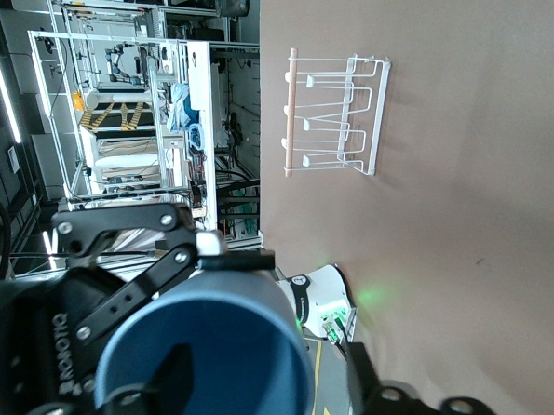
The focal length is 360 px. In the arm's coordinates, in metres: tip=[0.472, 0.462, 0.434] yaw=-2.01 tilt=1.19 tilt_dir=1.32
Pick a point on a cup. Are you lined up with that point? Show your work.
Cup: at (207, 373)
Spot straight below the gripper: (290, 349)
Error right in the image ~ -0.021 m
Error up in the image ~ -0.018 m
Image right, in the arm's axes = (cos(yaw), sin(yaw)) = (cos(-2.01), sin(-2.01)) = (-0.425, -0.905)
Image up, in the arm's axes = (-sin(yaw), cos(yaw)) = (0.905, -0.425)
Move = error right * image right + error up * image up = -0.021 * (-0.425, -0.905) + (-0.018) * (0.905, -0.425) = (-0.007, 0.027) m
Goal = tip + move = (0.472, 0.462) + (-0.007, 0.027) = (0.465, 0.489) m
Distance to move = sqrt((-0.007)**2 + 0.027**2) = 0.028 m
Lined up (within 0.02 m)? 0.028 >= 0.02, so no
